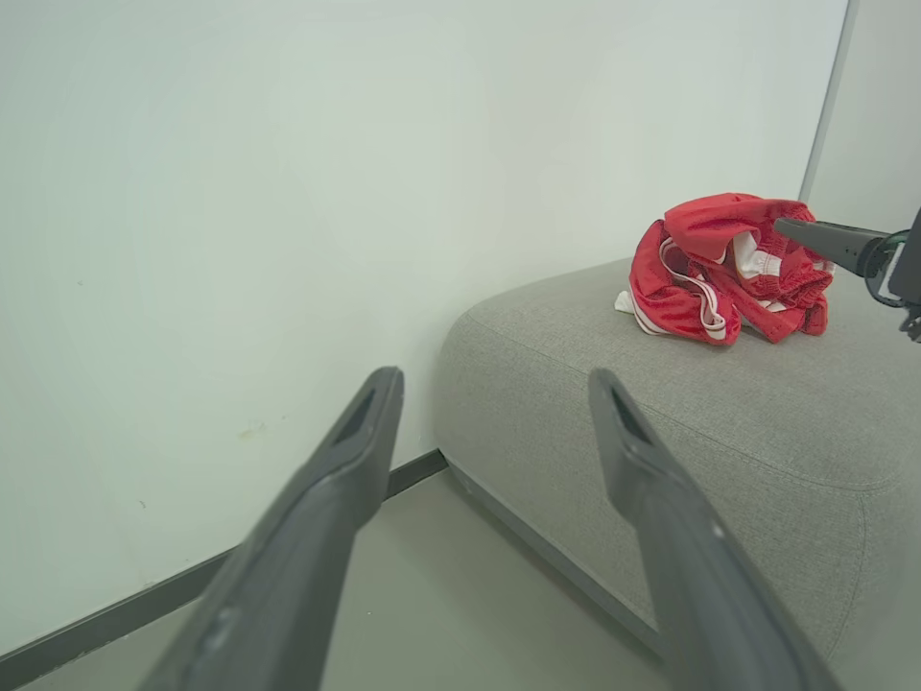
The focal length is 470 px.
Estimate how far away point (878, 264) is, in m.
0.302
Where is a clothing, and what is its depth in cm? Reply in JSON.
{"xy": [720, 274], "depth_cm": 52.0}
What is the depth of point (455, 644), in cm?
57.3
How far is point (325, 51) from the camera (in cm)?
47.4
